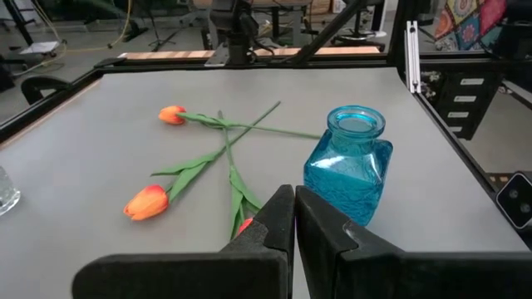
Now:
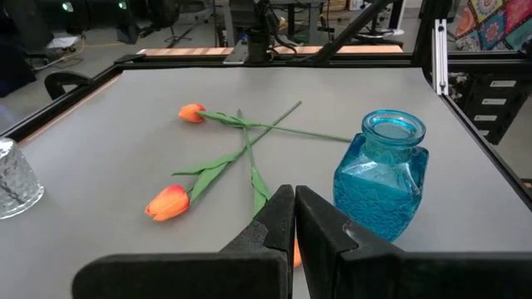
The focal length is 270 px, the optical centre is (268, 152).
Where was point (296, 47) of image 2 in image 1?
[276, 49]
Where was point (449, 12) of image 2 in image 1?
[422, 14]
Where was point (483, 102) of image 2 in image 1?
[455, 99]
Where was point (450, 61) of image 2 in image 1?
[422, 61]
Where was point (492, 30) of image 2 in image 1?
[468, 31]
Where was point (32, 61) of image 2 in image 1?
[11, 66]
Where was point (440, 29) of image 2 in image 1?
[412, 30]
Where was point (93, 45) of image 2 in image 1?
[75, 49]
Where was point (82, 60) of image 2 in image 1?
[64, 65]
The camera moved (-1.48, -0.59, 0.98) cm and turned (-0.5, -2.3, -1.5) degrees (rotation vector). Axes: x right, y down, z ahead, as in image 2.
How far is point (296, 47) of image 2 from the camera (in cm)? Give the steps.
In image 1: (276, 49)
Lens distortion: small
Without the rotation = (276, 49) rotated by (0.5, 2.3, 1.5) degrees = (290, 46)
Shift in x = 290 - 296 = -6 px, too small to triangulate
Estimated depth ≈ 72.2 cm
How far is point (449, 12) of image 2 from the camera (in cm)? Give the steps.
In image 1: (422, 14)
Lens distortion: small
Without the rotation = (422, 14) rotated by (0.5, 2.3, 1.5) degrees = (441, 12)
Shift in x = 441 - 449 = -8 px, too small to triangulate
Estimated depth ≈ 53.9 cm
